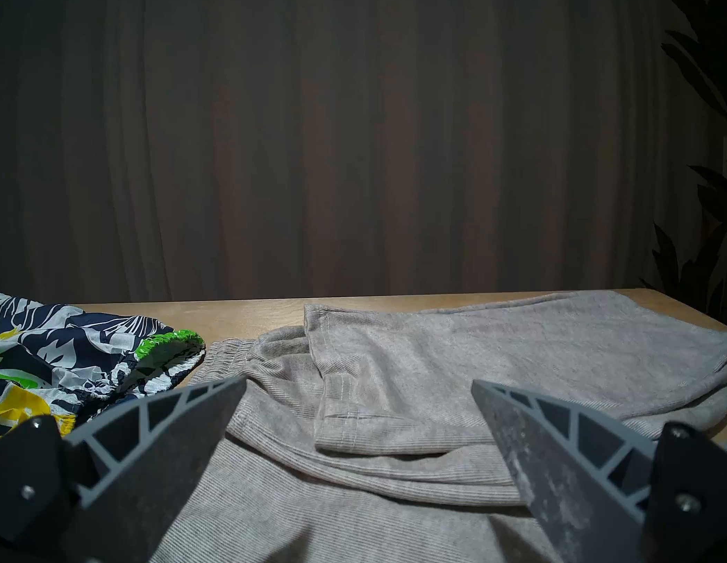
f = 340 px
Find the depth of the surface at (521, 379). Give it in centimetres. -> I'd say 25.6 centimetres.
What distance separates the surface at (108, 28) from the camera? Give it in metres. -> Its depth is about 0.827 metres.
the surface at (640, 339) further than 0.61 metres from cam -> No.
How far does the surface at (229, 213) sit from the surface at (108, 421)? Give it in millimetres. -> I get 1014 millimetres.
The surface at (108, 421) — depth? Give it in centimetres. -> I'd estimate 6.5 centimetres.
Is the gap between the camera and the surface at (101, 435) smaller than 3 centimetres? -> No.
